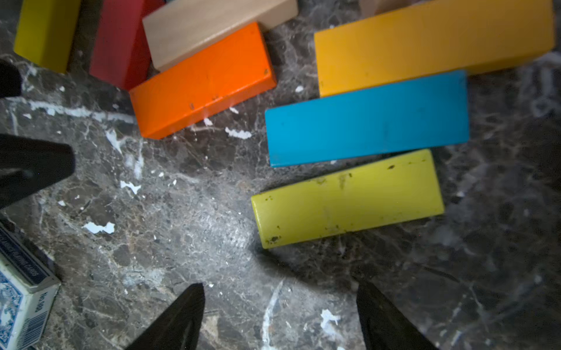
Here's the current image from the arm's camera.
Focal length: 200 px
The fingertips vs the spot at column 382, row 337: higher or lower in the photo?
higher
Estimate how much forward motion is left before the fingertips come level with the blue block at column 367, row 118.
approx. 3.6 centimeters
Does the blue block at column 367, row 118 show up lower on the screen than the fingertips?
no
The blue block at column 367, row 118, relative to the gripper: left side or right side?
right
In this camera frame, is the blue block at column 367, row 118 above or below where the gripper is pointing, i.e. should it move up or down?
up
